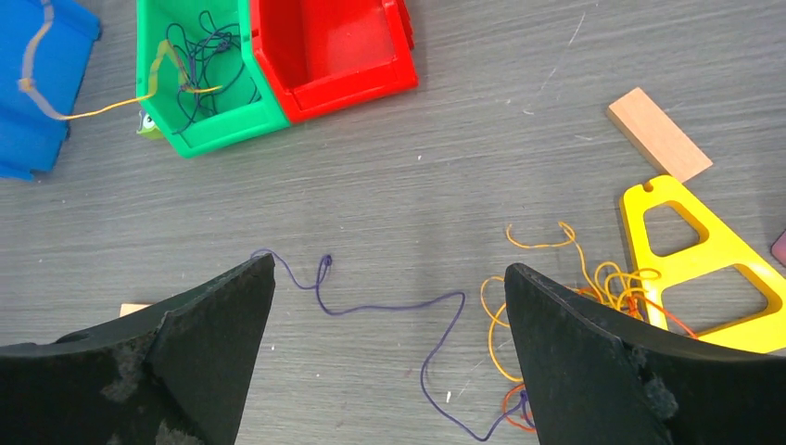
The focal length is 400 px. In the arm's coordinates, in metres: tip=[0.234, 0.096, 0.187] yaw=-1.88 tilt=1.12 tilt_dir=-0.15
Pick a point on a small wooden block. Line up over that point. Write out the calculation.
Small wooden block: at (666, 147)
Where the gripper would land: (462, 292)
Error right in the picture ≈ 0.149 m
Error up in the picture ≈ 0.098 m
Picture right, in the arm's axes = (cos(yaw), sin(yaw)) = (cos(-1.88), sin(-1.88)) = (-0.304, -0.953)
Picture up, in the arm's axes = (-sin(yaw), cos(yaw)) = (0.953, -0.304)
Move = error right × picture right + error up × picture up = 0.149 × (-0.304, -0.953) + 0.098 × (0.953, -0.304) = (0.048, -0.172) m
New position = tip + move = (0.234, 0.096) + (0.048, -0.172) = (0.282, -0.076) m
Distance to move = √(0.048² + (-0.172)²) = 0.179 m
Lined up before moving (within 0.02 m)? 0.179 ≥ 0.02, so no
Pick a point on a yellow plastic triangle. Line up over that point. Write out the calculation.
Yellow plastic triangle: at (754, 334)
Where the gripper would land: (462, 292)
Error right in the picture ≈ 0.181 m
Error up in the picture ≈ -0.027 m
Picture right, in the arm's axes = (cos(yaw), sin(yaw)) = (cos(-1.88), sin(-1.88)) = (-0.304, -0.953)
Picture up, in the arm's axes = (-sin(yaw), cos(yaw)) = (0.953, -0.304)
Move = error right × picture right + error up × picture up = 0.181 × (-0.304, -0.953) + (-0.027) × (0.953, -0.304) = (-0.081, -0.164) m
New position = tip + move = (0.234, 0.096) + (-0.081, -0.164) = (0.153, -0.068) m
Distance to move = √((-0.081)² + (-0.164)²) = 0.183 m
Lined up before moving (within 0.02 m)? 0.183 ≥ 0.02, so no
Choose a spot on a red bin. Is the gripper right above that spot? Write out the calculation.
Red bin: at (334, 45)
Where the gripper would land: (462, 292)
Error right in the picture ≈ -0.117 m
Error up in the picture ≈ 0.241 m
Picture right, in the arm's axes = (cos(yaw), sin(yaw)) = (cos(-1.88), sin(-1.88)) = (-0.304, -0.953)
Picture up, in the arm's axes = (-sin(yaw), cos(yaw)) = (0.953, -0.304)
Move = error right × picture right + error up × picture up = -0.117 × (-0.304, -0.953) + 0.241 × (0.953, -0.304) = (0.265, 0.038) m
New position = tip + move = (0.234, 0.096) + (0.265, 0.038) = (0.499, 0.134) m
Distance to move = √(0.265² + 0.038²) = 0.268 m
Lined up (within 0.02 m)? 0.268 ≥ 0.02, so no
